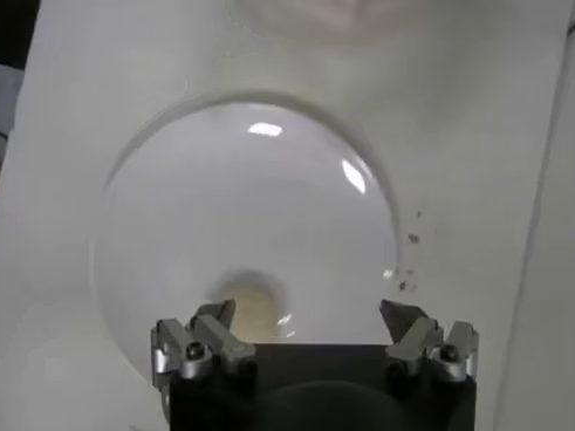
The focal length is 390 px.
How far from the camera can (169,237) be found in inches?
15.76

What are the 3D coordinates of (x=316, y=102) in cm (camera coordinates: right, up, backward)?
(3.3, 12.6, -43.6)

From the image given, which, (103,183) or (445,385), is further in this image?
(103,183)

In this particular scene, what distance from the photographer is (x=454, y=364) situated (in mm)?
143

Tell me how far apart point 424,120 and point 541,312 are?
0.864ft

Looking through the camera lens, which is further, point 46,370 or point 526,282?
point 526,282

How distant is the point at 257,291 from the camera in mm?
418

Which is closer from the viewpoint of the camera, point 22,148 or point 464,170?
point 22,148

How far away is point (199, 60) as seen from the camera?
41.4 centimetres

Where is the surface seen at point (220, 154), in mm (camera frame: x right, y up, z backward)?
(-69, 64, -405)

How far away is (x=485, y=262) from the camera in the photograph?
0.47 m

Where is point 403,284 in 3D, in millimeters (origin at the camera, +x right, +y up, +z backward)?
(136, -80, -453)

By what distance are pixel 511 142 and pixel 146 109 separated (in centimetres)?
43.3

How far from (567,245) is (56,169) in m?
0.56

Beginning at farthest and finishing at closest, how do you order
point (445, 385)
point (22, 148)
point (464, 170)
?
point (464, 170), point (22, 148), point (445, 385)

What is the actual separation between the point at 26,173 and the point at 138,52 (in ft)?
0.55

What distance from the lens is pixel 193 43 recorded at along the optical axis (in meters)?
0.41

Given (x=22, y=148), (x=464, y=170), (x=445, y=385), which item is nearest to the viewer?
(x=445, y=385)

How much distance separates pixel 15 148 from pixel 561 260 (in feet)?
1.95

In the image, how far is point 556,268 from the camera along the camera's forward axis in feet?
1.44

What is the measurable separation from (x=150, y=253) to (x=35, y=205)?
0.12m

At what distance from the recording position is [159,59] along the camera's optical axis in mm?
407

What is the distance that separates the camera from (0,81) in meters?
0.85
